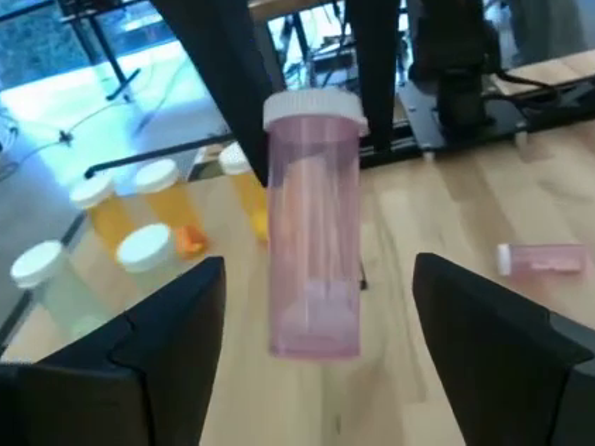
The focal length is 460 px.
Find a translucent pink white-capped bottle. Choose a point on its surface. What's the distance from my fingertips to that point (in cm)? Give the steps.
Where the fingertips would meet: pixel (319, 276), depth: about 11.0 cm
Translucent pink white-capped bottle: pixel (313, 226), depth: about 10.1 cm
Ahead = object depth - fingertip depth = 10.1 - 11.0 = -0.9 cm
Right of the fingertips: about -0.2 cm
Down from the fingertips: about -1.2 cm
Straight-line distance = sqrt(ahead^2 + right^2 + down^2) = sqrt((-0.9)^2 + (-0.2)^2 + (-1.2)^2) = 1.5 cm
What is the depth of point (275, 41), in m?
1.875
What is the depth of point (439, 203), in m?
0.493
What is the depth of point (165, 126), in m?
3.233
